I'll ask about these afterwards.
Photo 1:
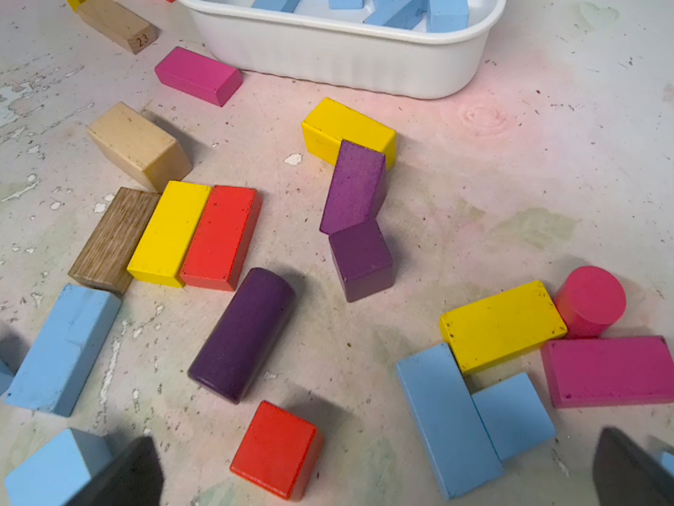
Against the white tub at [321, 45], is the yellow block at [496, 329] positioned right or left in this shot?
right
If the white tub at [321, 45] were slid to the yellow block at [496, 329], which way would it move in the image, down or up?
down
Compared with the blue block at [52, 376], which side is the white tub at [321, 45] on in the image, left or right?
right
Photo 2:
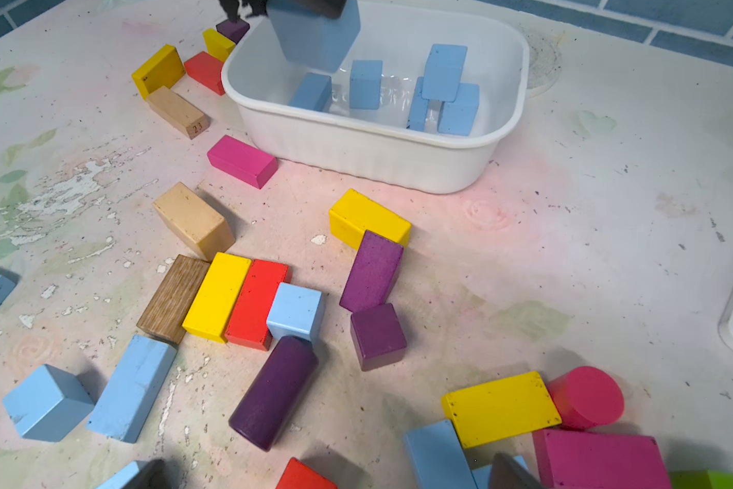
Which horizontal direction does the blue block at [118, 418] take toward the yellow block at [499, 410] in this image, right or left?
right
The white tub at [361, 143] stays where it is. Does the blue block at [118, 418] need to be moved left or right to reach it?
right
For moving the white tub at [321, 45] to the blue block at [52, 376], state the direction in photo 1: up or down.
down
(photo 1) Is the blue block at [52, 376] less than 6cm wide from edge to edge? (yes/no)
yes
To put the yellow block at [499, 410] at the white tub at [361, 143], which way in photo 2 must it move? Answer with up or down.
up
